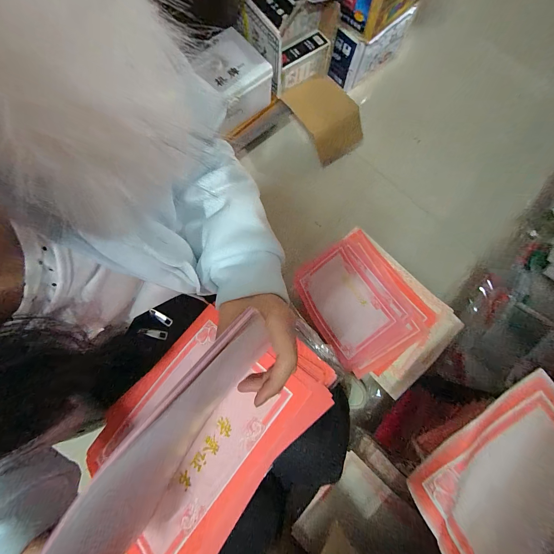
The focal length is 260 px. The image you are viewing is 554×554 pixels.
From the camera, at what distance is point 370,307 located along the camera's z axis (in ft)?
2.043

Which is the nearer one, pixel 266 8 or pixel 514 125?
pixel 266 8

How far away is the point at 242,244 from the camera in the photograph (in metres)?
0.268

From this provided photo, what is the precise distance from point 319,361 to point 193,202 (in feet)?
0.881

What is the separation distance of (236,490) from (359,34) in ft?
3.944

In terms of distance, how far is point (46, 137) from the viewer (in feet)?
0.306

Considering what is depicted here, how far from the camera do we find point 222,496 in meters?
0.316

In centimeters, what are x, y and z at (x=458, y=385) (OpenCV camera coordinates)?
(44.1, 26.4, 64.5)

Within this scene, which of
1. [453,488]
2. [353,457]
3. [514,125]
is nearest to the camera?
[453,488]

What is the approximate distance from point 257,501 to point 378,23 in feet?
4.440

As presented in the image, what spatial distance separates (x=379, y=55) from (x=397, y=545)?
137.9 centimetres

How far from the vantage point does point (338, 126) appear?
2.960 feet

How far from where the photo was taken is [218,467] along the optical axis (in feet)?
1.063

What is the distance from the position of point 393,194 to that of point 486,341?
54.7 centimetres

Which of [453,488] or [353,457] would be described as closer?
[453,488]

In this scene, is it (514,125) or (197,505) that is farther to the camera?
(514,125)

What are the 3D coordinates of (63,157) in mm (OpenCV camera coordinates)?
(-80, -45, 99)

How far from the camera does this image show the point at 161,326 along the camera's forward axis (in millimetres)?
387

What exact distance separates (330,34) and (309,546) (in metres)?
1.286

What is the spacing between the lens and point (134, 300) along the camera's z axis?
1.134 ft

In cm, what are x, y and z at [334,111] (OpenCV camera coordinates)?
(19.4, -55.5, 88.8)

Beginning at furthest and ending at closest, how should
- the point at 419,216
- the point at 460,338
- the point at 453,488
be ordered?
the point at 419,216, the point at 460,338, the point at 453,488

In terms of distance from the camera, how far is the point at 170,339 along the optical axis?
0.388m
